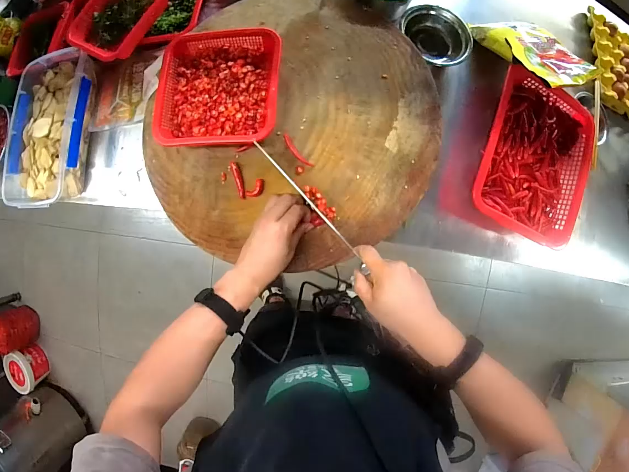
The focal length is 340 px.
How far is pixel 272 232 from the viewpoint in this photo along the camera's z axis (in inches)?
16.78

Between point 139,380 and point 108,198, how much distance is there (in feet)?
1.352

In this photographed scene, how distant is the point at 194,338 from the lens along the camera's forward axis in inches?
14.14

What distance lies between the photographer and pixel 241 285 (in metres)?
0.422

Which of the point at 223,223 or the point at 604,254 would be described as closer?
the point at 223,223

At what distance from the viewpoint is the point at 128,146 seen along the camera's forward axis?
57.2 cm

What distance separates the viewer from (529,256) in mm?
581

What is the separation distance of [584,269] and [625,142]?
15.25 inches

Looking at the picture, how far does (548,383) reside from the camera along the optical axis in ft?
4.871

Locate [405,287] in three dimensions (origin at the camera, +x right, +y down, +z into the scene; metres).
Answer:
(0.105, 0.058, 0.381)

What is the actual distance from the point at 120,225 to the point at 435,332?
1.452 meters

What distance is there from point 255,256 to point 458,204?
0.428 meters

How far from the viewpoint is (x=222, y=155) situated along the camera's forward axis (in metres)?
0.494

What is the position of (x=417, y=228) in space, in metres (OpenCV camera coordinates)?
(0.185, -0.015, 0.593)

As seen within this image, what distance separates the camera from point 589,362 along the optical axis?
1.393 m

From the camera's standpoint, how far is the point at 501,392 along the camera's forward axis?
304 mm

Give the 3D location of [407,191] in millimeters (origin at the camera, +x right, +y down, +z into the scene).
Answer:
(138, -68, 494)

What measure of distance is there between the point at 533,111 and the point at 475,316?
118.8 centimetres

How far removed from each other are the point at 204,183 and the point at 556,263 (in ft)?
2.268
